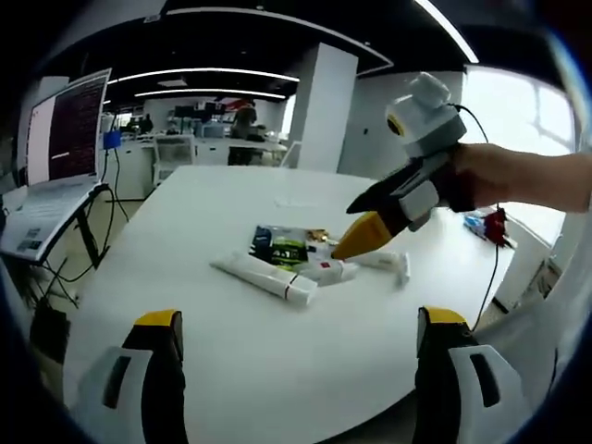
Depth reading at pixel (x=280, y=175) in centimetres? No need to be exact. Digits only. 98
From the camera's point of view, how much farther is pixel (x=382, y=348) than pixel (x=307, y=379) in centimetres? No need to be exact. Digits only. 5
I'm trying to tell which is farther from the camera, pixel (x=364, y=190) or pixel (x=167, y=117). pixel (x=167, y=117)
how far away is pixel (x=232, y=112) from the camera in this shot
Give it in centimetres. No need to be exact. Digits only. 440
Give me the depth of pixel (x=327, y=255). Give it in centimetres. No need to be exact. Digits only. 41
